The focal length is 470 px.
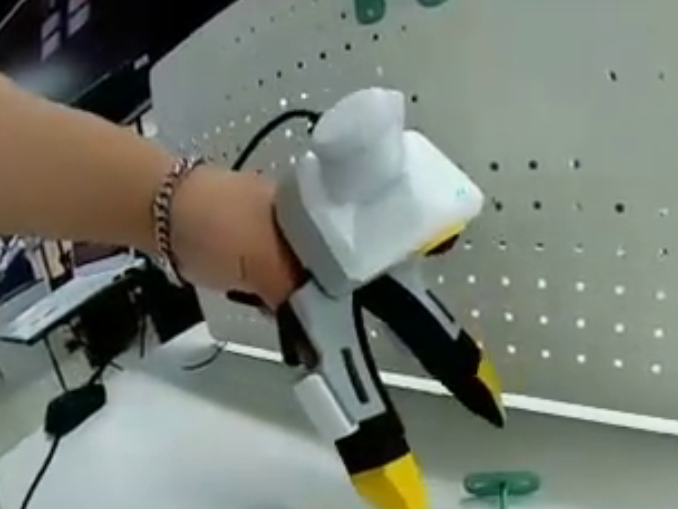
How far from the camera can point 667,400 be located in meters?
0.239

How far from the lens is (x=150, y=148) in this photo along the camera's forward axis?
23.1 centimetres

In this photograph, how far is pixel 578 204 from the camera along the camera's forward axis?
25.6cm

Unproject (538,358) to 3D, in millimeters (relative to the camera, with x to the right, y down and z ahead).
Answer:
(138, 70, 300)

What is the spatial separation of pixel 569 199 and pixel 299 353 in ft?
0.582

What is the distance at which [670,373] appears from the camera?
0.769 feet

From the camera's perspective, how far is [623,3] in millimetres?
201

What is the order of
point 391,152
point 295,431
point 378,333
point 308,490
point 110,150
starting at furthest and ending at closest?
point 378,333
point 295,431
point 308,490
point 110,150
point 391,152

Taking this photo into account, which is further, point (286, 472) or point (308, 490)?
point (286, 472)

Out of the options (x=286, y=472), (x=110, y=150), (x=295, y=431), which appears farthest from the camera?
(x=295, y=431)

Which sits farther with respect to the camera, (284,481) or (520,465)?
(284,481)

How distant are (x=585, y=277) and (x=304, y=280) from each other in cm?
17.1

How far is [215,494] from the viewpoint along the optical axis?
0.314m

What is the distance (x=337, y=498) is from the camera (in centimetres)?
27.8

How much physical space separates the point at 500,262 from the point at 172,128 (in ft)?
1.359

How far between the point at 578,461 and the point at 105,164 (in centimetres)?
32.4

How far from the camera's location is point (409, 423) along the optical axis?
1.120ft

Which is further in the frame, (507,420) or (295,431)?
(295,431)

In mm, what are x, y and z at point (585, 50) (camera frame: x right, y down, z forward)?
(126, -124, 224)

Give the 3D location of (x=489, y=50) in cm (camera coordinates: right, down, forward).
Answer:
(8.2, -13.0, 26.3)

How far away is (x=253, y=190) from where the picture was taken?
228mm

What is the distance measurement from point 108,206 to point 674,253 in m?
0.304

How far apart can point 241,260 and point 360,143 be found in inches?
3.09
